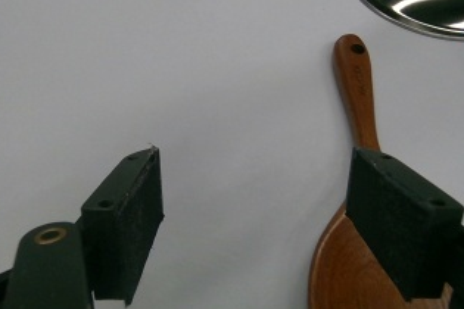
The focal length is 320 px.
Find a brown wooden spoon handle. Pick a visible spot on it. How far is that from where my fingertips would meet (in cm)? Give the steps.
Where the fingertips would meet: at (249, 172), depth: about 11.4 cm
Brown wooden spoon handle: at (351, 56), depth: about 20.8 cm
Forward = object depth - fingertip depth = 20.8 - 11.4 = 9.4 cm
Right of the fingertips: about 7.4 cm
Down from the fingertips: about -7.0 cm
Straight-line distance = sqrt(forward^2 + right^2 + down^2) = sqrt(9.4^2 + 7.4^2 + (-7.0)^2) = 13.9 cm
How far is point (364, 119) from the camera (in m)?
0.184
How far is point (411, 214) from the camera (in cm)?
7.4
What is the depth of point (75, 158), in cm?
18.4
